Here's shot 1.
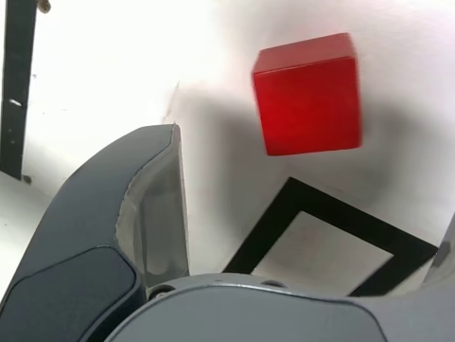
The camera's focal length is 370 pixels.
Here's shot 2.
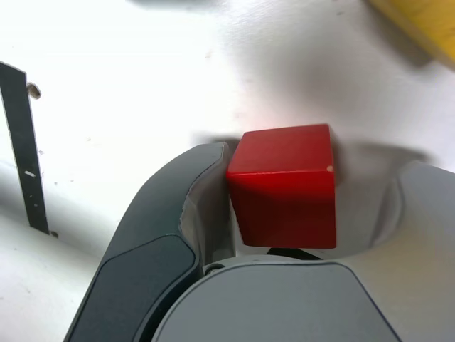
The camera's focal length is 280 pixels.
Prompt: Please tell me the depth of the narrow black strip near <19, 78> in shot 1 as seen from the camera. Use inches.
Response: 9.3 in

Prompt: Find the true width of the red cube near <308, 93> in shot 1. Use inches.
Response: 1.5 in

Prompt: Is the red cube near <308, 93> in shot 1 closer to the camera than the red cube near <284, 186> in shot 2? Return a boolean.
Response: false

